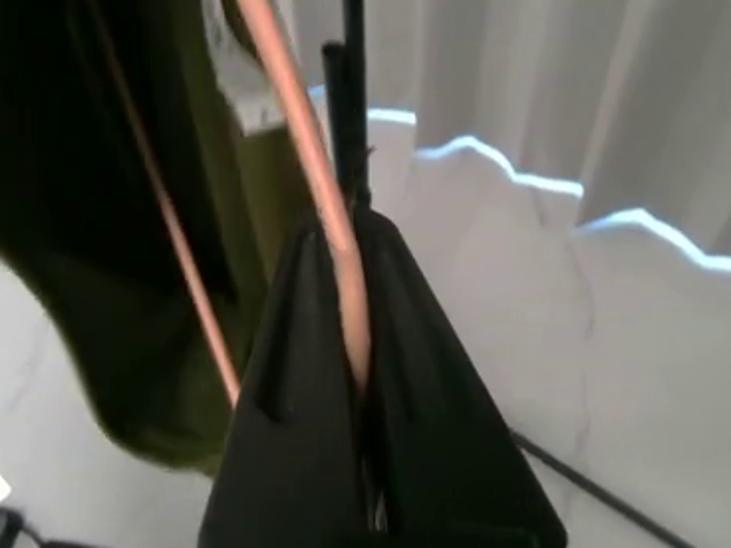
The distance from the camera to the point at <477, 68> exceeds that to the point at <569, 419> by twenty-one centimetres.
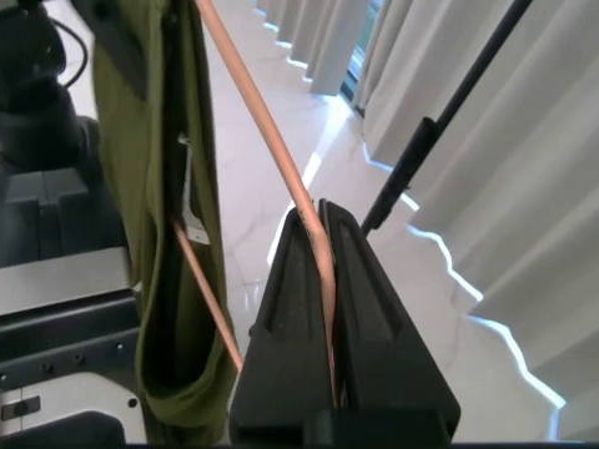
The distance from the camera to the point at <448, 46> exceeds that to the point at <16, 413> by one hundred fifteen centimetres.
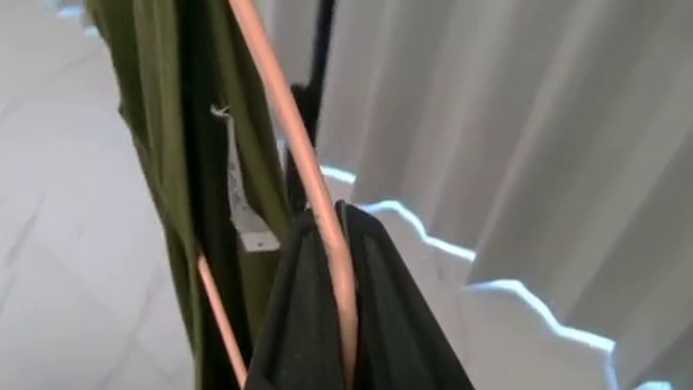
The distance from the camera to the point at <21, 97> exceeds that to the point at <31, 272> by fifty-two centimetres.
